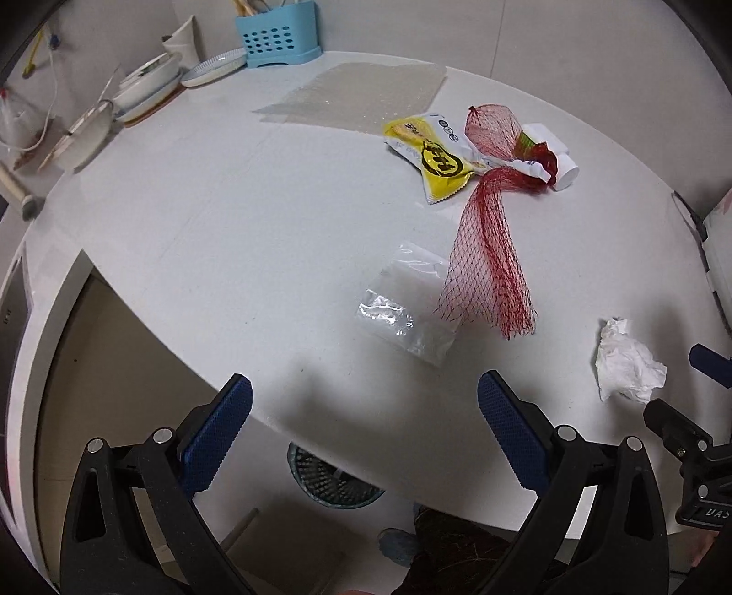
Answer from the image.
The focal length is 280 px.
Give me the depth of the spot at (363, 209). about 0.212 m
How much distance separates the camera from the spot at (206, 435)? about 0.068 m
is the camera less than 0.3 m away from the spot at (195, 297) yep
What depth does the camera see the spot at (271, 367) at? about 0.169 m
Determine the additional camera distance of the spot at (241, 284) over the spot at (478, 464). about 0.054 m
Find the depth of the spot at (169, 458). about 0.055 m
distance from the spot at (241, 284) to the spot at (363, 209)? about 0.108 m
